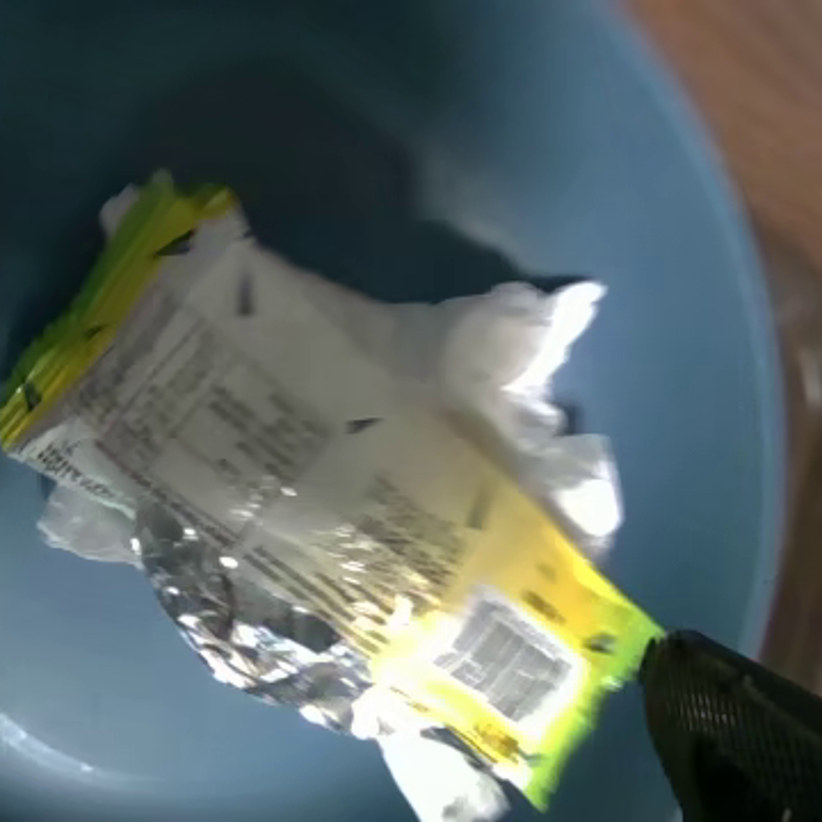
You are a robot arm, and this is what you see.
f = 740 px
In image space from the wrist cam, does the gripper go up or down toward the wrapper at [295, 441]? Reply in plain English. Pointing the TCP at the wrapper at [295, 441] means moving it in the image up.
